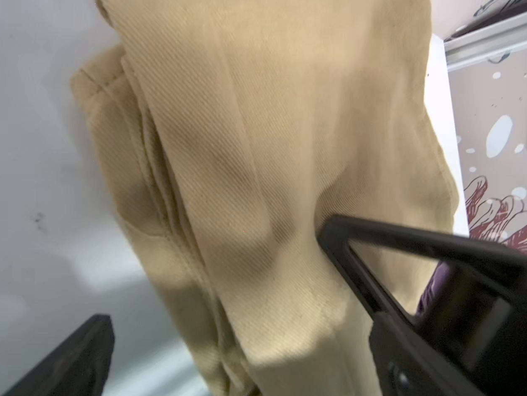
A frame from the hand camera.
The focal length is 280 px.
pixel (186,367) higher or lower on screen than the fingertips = Lower.
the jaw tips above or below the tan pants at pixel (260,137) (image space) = Below.
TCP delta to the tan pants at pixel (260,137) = 0.6cm to the right / 4.7cm up / 4.1cm forward.
